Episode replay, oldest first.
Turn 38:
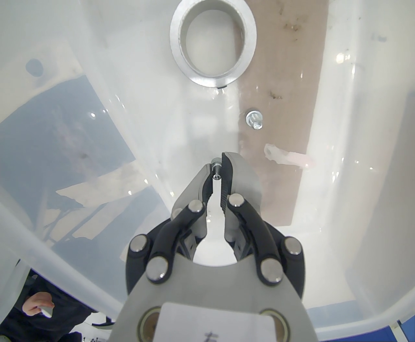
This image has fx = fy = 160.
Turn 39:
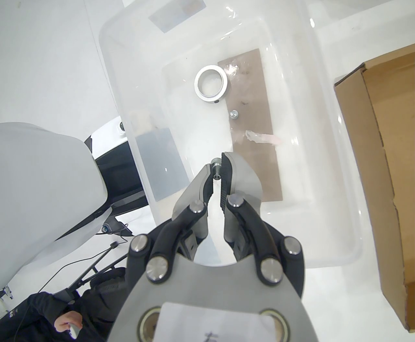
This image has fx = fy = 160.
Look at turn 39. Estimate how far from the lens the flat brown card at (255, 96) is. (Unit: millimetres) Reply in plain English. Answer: The depth is 219 millimetres.
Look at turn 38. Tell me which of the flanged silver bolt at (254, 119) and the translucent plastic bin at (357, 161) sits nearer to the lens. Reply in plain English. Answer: The flanged silver bolt is closest.
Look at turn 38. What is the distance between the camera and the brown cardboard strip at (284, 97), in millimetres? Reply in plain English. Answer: It's roughly 116 millimetres from the lens.
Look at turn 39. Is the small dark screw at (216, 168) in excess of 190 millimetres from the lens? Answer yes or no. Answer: no
